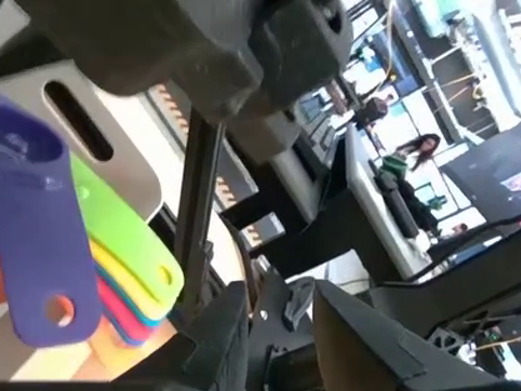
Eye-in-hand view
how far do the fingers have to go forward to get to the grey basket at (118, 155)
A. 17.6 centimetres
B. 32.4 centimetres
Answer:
A
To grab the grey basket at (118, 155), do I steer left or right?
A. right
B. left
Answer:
B
